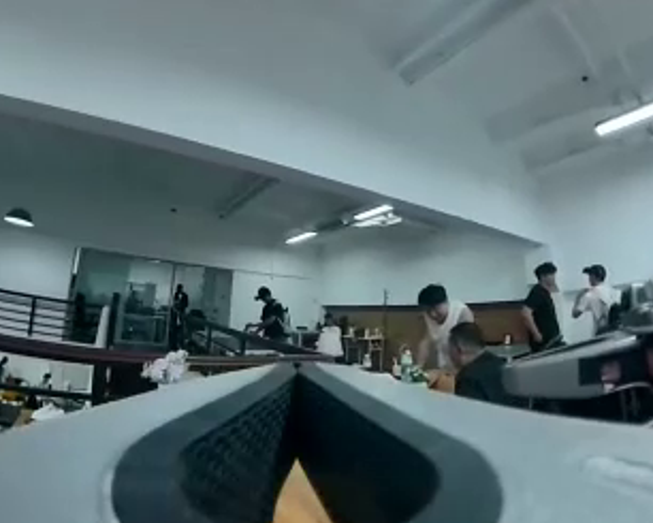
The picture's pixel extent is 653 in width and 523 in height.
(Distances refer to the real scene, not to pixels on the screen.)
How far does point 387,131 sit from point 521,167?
8.550 feet

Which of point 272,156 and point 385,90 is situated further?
point 385,90

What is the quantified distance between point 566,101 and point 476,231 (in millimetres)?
1893

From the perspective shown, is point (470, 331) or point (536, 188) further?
point (536, 188)

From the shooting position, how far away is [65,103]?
1.233 m

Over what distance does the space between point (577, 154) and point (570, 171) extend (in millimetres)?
255

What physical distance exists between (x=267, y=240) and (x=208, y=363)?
16.737ft

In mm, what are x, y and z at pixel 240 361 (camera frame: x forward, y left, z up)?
(1718, 463, -557)

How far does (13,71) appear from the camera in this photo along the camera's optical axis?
3.483 feet

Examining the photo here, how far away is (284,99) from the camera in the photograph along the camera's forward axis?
2.009 metres

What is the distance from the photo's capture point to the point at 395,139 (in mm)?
2588

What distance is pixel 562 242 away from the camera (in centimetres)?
394.2

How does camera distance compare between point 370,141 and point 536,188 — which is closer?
point 370,141

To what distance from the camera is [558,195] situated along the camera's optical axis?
13.115ft

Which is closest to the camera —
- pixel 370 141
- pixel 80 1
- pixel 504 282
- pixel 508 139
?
pixel 80 1

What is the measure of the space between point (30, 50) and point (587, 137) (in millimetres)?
5576

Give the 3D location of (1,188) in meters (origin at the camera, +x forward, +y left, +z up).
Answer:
(3.948, 5.660, 1.048)

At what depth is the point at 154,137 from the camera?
156.7cm

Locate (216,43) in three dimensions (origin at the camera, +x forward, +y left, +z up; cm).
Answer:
(175.3, 72.0, 143.2)

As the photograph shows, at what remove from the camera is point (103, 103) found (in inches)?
53.13

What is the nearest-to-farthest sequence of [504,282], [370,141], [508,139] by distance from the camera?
1. [370,141]
2. [508,139]
3. [504,282]

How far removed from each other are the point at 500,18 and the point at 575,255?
323.5 cm

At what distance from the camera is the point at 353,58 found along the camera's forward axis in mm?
2434
